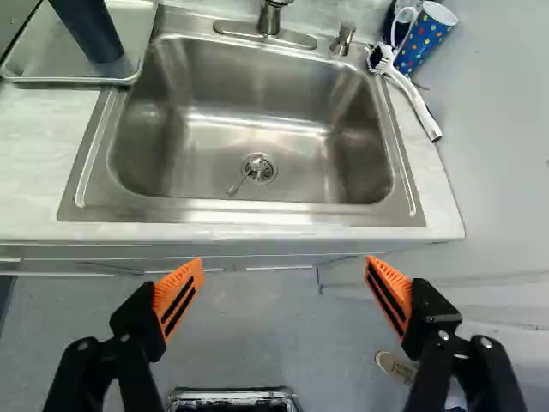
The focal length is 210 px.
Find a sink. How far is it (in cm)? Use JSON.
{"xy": [257, 111], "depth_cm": 63.9}
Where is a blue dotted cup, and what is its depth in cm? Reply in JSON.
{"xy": [426, 35], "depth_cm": 45.0}
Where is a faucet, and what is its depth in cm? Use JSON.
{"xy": [270, 17], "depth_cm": 45.2}
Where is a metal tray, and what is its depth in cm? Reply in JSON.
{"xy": [52, 67], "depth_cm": 36.4}
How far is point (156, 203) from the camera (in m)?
0.329
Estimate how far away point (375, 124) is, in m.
0.499
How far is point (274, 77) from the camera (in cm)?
55.6
